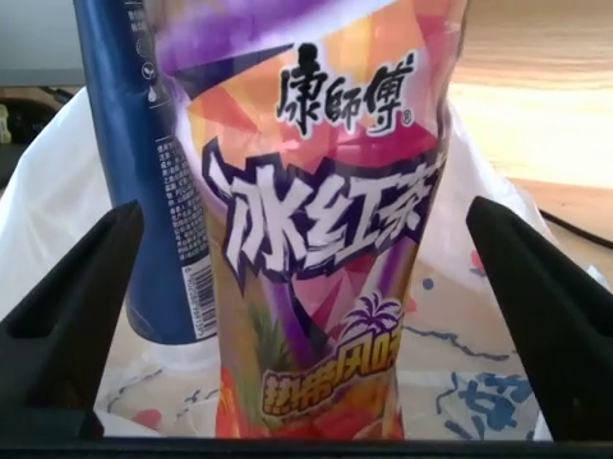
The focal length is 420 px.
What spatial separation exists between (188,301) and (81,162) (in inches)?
3.39

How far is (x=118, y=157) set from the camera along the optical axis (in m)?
0.139

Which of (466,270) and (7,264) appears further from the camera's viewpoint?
(466,270)

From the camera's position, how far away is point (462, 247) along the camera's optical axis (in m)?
0.239

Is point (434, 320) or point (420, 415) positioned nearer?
point (420, 415)

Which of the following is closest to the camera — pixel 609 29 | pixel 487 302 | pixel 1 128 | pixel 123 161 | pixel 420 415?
pixel 123 161

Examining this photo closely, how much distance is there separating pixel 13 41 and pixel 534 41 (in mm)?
471

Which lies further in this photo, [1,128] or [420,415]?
[1,128]

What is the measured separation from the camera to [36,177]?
0.172 m

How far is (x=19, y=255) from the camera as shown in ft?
0.515

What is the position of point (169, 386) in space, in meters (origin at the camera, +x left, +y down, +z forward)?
(0.063, 0.073, 0.188)

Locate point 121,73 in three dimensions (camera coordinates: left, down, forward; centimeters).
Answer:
(5.7, -4.8, 12.4)

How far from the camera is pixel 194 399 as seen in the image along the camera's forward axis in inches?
7.34

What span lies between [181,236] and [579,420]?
127 mm

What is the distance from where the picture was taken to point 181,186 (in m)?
0.145

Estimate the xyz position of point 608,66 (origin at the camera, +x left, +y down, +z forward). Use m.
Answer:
(-0.244, -0.132, 0.352)

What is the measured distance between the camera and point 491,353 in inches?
8.34

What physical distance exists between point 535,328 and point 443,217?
157 mm

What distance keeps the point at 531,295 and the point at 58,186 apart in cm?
18.3

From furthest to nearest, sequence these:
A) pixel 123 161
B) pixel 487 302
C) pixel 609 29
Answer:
pixel 609 29, pixel 487 302, pixel 123 161

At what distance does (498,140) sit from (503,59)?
73 mm

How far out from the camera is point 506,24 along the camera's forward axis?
35.1 cm

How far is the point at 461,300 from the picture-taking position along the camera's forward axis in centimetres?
23.8
